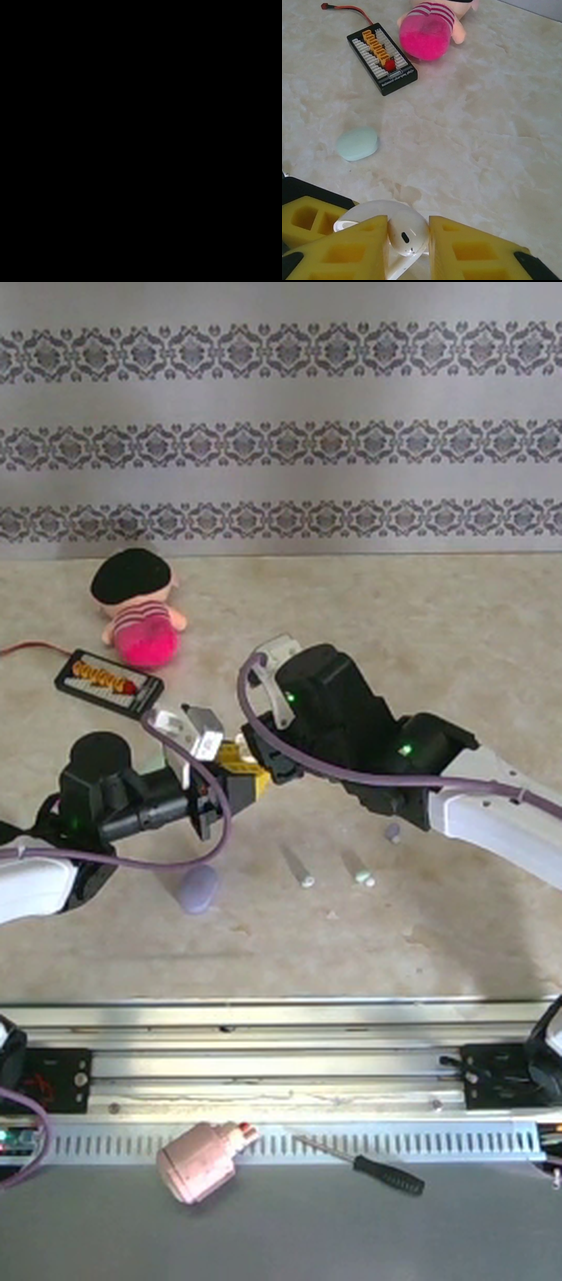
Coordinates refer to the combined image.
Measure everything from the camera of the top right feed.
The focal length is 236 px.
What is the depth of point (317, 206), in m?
0.11
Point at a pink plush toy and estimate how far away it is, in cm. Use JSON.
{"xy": [431, 29], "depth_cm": 35.8}
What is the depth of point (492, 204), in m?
0.30
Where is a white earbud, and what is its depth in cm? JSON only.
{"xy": [406, 231], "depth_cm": 9.1}
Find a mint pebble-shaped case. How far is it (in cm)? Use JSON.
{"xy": [357, 142], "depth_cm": 32.4}
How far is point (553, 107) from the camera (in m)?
0.36
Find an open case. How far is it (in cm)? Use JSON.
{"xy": [362, 213], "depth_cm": 10.0}
